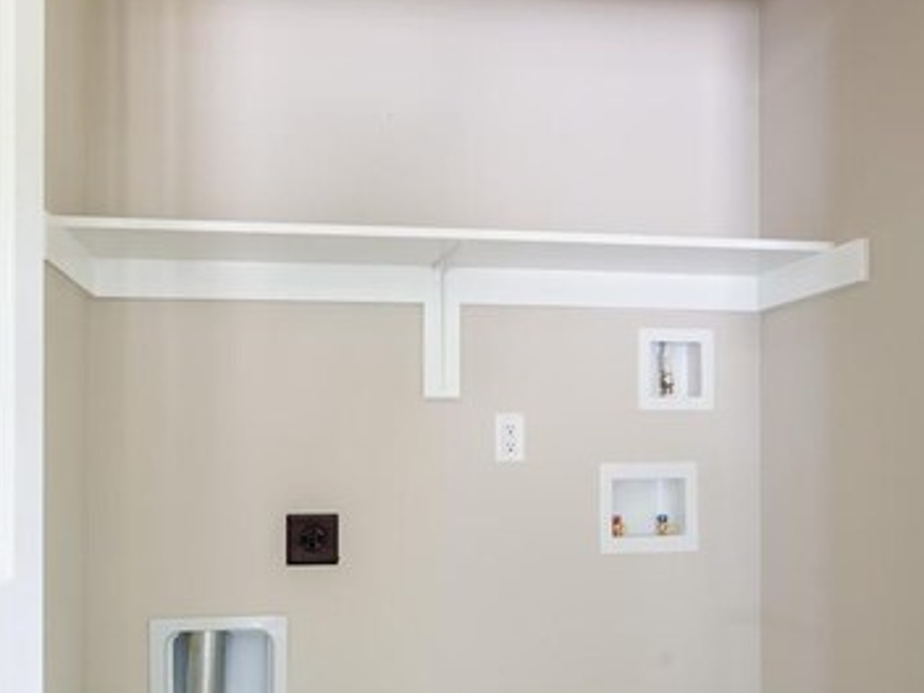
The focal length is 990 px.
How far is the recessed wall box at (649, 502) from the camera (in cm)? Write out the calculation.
Endpoints: (599, 508), (699, 509)
True size ≈ 23.8 cm
Size in the image = sqrt((699 - 599)^2 + (509 - 508)^2) = 100 px
Depth = focal length * true size / size in the image = 990 * 23.8 / 100 = 235.6 cm
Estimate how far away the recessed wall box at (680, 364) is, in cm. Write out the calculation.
Endpoints: (676, 328), (676, 410)
True size ≈ 19.3 cm
Size in the image = 410 - 328 = 82 px
Depth = focal length * true size / size in the image = 990 * 19.3 / 82 = 233.0 cm
